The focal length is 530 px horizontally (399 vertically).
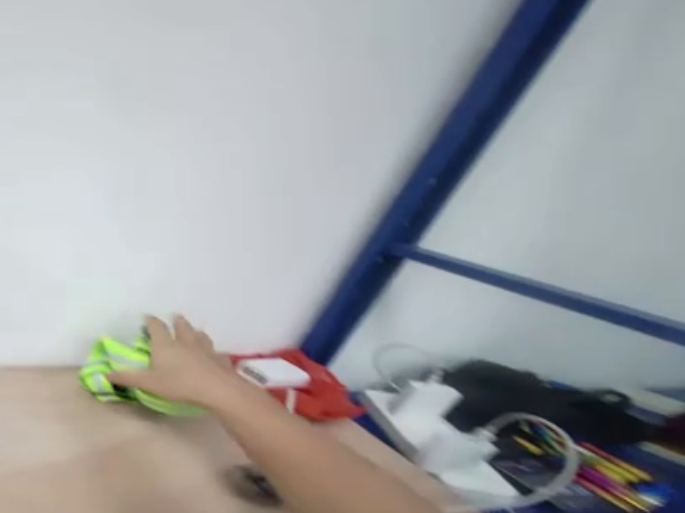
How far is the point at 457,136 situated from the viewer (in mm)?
746

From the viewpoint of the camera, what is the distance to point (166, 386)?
45.3 cm

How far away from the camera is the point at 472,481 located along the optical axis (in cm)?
69.0

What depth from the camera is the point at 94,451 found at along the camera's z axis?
0.450 m

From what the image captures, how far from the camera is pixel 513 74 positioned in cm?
73.3

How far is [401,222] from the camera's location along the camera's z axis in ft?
2.531

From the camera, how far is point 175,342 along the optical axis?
1.652 ft

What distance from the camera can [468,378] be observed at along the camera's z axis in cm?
99.5

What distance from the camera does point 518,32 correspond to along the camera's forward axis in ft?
2.355
